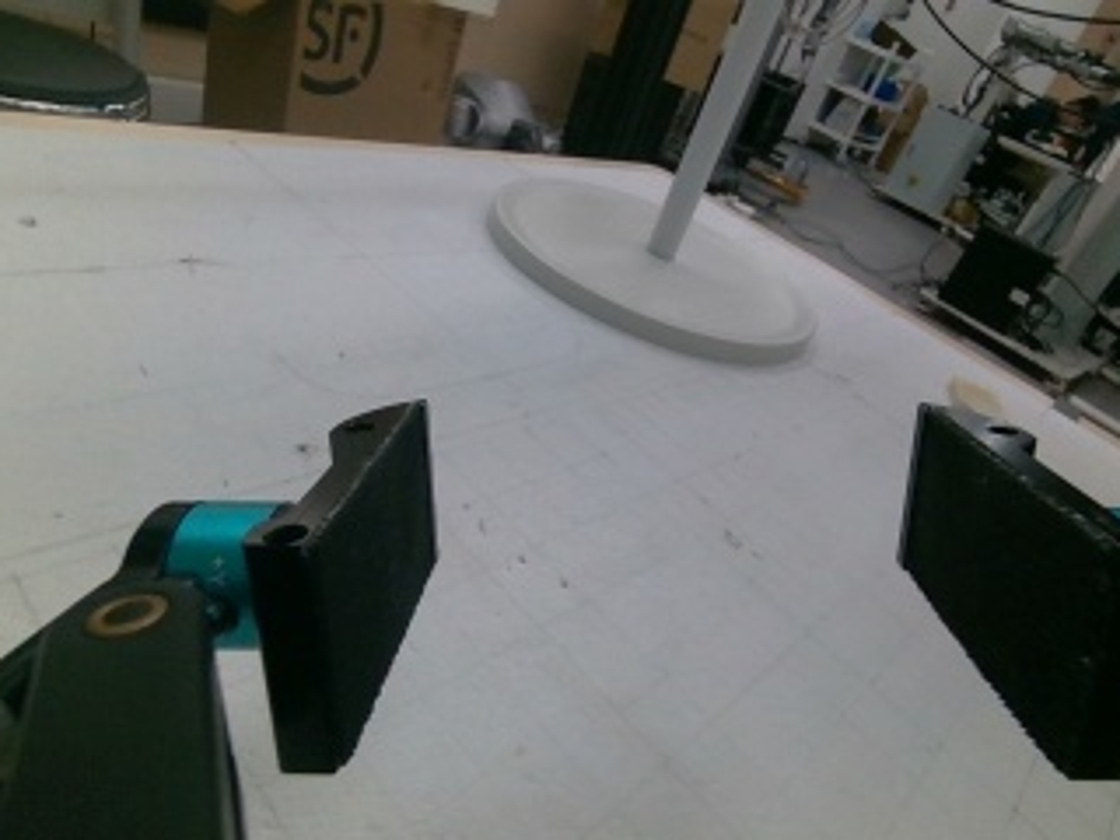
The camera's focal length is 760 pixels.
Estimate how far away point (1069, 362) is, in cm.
298.2
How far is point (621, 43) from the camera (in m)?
1.490
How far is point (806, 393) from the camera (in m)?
0.399
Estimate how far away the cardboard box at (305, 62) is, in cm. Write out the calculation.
Actual span ≈ 56.8 cm
Edge pixels: (207, 54), (454, 75)
Span in pixels = sqrt((454 - 207)^2 + (75 - 54)^2) = 248 px
Distance from the camera = focal length * actual span / span in pixels = 760 * 56.8 / 248 = 174.1 cm
